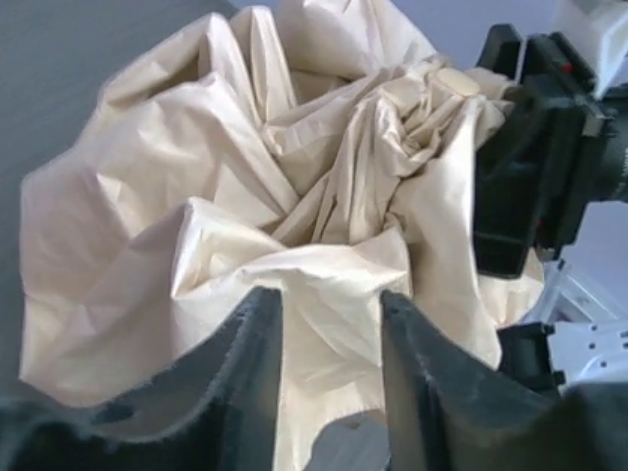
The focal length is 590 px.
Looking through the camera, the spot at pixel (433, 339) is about 10.3 cm away.
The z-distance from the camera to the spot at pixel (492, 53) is 27.8 cm.
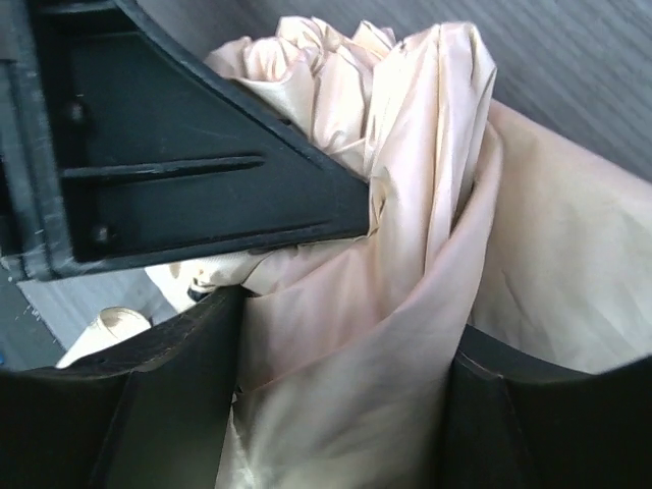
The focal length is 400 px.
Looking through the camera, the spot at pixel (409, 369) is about 9.5 cm away.
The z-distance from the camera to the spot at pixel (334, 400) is 9.9 cm.
